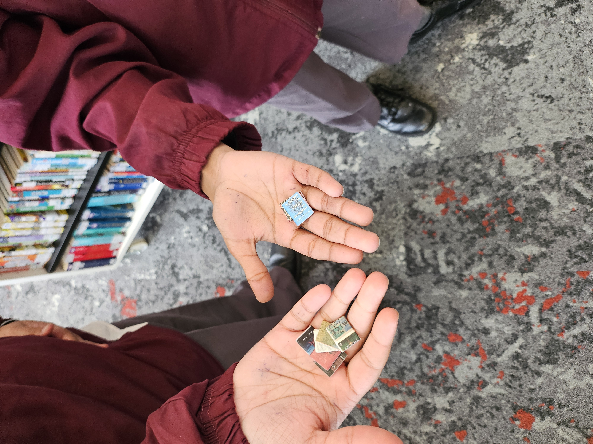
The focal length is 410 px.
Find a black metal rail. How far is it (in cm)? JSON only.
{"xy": [78, 209], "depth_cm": 112.9}
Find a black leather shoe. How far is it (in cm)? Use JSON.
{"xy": [403, 113], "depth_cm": 105.6}
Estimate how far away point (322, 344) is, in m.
0.69
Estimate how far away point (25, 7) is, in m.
0.58
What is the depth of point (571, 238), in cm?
87.9
